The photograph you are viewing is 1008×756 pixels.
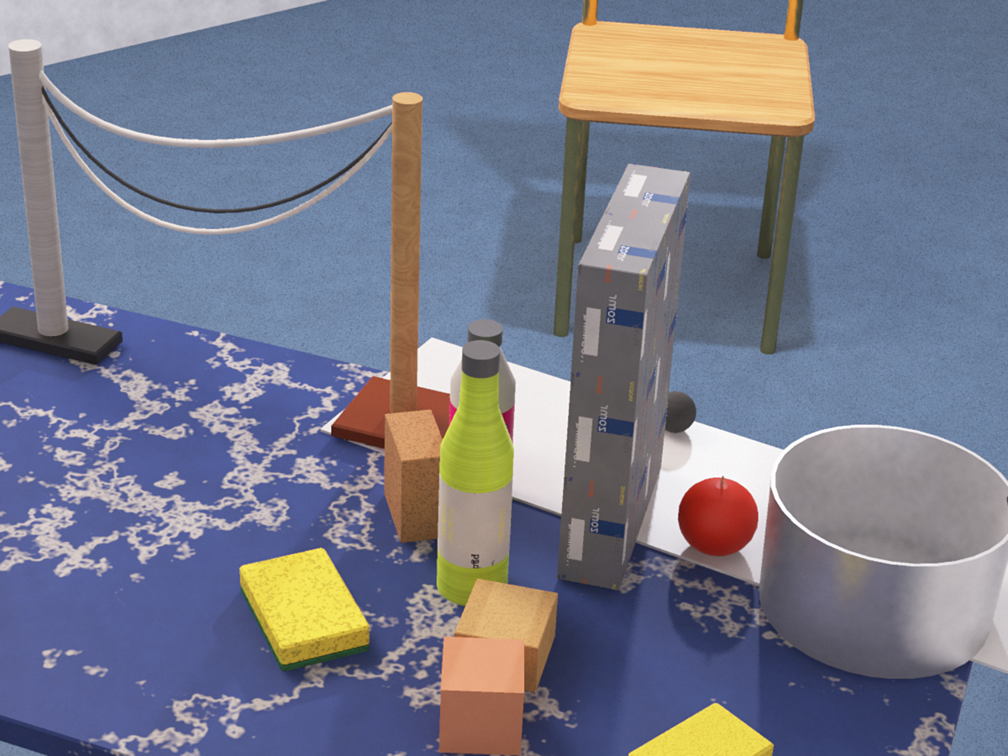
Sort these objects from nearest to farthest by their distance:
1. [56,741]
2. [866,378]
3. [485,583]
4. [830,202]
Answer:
[56,741]
[485,583]
[866,378]
[830,202]

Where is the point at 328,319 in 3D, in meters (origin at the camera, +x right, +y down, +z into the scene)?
(-0.324, -0.108, 3.449)

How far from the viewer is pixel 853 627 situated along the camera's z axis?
1.475m

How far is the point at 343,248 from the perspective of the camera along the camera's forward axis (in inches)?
145.41

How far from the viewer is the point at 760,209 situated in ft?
12.850

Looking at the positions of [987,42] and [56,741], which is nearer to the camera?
[56,741]

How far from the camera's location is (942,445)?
5.207ft

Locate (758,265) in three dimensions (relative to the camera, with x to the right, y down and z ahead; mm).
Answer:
(504, -222, 3699)

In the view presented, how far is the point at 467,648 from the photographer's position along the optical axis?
4.641ft

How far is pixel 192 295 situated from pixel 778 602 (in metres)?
2.166

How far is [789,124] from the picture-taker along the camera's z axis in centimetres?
316.3

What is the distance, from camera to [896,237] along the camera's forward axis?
383.1cm

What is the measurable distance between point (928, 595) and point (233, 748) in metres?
0.546

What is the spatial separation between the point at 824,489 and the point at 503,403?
289 millimetres

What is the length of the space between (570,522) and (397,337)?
27.7 cm

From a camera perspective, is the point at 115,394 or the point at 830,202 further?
the point at 830,202

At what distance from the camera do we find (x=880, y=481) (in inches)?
64.00

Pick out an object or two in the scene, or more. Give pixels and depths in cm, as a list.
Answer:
- bottle (475, 481): 149.0 cm
- box (621, 373): 146.9 cm
